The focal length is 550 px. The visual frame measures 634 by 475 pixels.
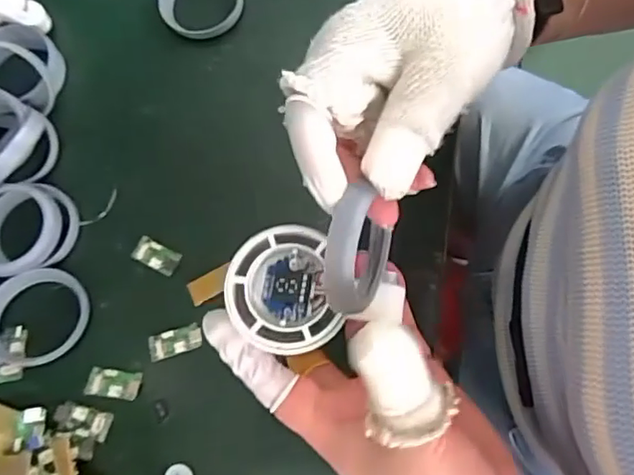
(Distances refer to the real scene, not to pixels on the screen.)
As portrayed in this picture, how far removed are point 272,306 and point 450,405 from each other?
89mm

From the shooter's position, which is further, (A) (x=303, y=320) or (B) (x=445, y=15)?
(A) (x=303, y=320)

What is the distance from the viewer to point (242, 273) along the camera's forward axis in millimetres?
259

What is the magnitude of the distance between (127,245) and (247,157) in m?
0.10

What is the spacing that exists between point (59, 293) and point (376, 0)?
0.920 ft

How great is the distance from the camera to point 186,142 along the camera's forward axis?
403 mm

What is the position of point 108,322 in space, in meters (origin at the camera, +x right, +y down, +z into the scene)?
(-0.129, 0.052, 0.374)

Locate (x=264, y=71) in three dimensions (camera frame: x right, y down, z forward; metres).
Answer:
(-0.038, -0.126, 0.417)

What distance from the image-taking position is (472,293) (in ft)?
1.48

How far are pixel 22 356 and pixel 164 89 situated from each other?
0.20 m

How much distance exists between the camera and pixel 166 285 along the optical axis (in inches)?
14.80

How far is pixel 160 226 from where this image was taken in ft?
1.28

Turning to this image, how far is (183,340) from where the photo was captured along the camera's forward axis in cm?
36.4

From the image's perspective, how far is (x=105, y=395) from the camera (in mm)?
356

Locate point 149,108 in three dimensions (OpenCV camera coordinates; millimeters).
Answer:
(-117, -94, 409)

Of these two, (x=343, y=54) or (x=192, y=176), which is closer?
(x=343, y=54)

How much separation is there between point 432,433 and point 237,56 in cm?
31.1

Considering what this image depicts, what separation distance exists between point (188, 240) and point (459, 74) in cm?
22.8

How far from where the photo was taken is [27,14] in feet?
1.35

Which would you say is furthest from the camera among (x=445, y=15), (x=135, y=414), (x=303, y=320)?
(x=135, y=414)

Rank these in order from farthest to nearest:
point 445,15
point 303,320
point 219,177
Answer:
point 219,177 → point 303,320 → point 445,15

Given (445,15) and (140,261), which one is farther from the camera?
(140,261)

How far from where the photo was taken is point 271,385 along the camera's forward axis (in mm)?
264
